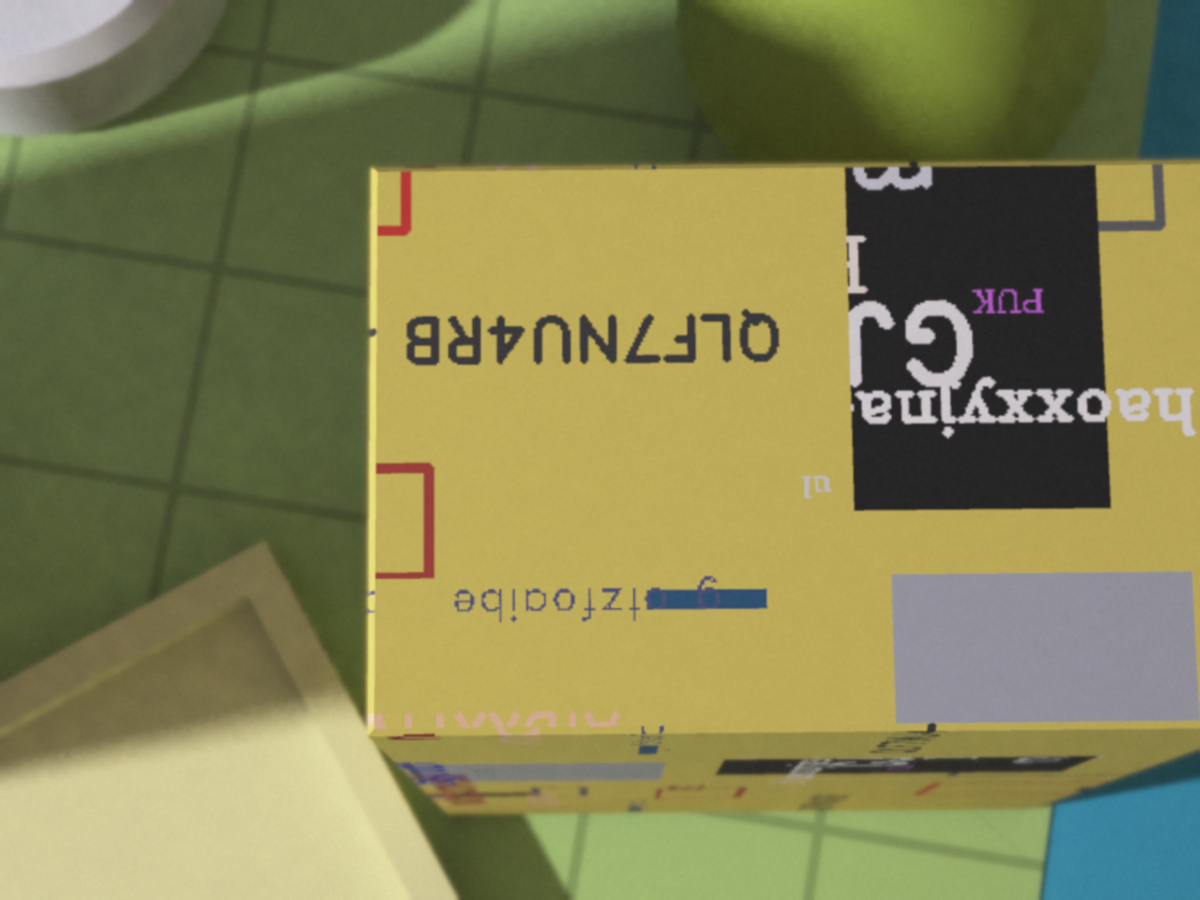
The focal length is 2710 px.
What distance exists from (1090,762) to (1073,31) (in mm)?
133

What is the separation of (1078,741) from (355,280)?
7.84 inches

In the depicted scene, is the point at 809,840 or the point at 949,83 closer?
the point at 949,83

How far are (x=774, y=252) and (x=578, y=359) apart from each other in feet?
0.084

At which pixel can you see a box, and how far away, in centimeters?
[783, 483], 30.4 centimeters

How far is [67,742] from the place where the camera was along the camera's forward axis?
1.505 feet

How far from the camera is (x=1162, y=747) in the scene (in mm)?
327

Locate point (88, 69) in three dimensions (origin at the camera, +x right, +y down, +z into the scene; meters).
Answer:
(-0.085, -0.064, 0.452)

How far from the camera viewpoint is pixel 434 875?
447 mm

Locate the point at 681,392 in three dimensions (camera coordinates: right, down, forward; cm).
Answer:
(0.9, -0.7, 30.6)

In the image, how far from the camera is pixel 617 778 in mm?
372

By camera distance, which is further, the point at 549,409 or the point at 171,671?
the point at 171,671

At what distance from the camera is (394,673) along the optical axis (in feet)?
0.985

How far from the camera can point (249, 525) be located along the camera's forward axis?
0.469 metres

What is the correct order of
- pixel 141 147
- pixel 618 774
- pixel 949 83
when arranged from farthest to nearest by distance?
pixel 141 147, pixel 949 83, pixel 618 774

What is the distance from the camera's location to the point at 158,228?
1.570ft

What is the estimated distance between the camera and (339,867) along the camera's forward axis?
0.455 m

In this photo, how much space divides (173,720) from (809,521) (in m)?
0.187
